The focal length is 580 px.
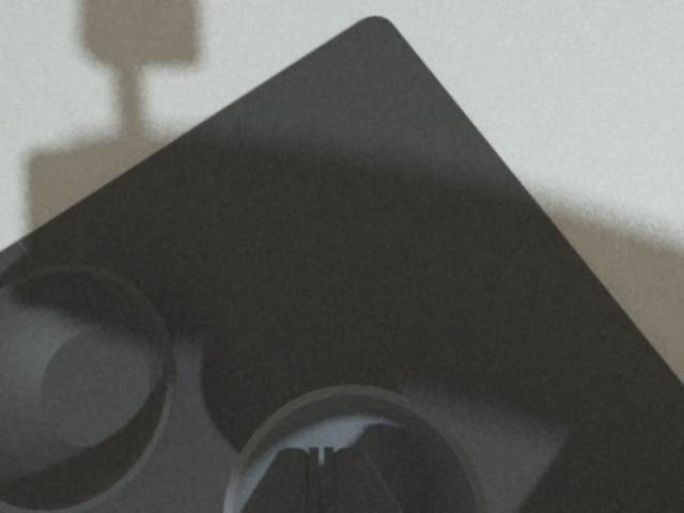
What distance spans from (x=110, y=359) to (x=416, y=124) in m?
0.183

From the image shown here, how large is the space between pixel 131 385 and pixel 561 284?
199 mm

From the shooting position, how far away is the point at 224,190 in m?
0.288

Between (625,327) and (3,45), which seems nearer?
(625,327)

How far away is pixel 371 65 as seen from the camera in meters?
0.294

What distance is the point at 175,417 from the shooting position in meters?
0.264

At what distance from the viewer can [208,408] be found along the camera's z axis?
0.863 ft

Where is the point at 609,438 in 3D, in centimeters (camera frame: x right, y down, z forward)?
(11.1, 7.5, 24.0)

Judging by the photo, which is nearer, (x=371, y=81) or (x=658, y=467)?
(x=658, y=467)

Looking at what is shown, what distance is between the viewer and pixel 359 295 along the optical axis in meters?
0.267

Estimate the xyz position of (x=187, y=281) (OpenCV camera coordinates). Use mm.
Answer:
(-74, 12, 279)

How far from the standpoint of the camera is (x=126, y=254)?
28.6 cm

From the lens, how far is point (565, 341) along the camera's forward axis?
0.824 feet

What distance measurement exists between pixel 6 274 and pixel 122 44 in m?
0.137

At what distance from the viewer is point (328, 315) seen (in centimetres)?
26.6

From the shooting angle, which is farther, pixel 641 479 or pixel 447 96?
pixel 447 96

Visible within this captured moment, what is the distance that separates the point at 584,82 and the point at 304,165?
0.142 meters

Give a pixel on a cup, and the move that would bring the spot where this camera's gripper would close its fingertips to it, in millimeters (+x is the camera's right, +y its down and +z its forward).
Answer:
(385, 435), offset (22, 35, 136)
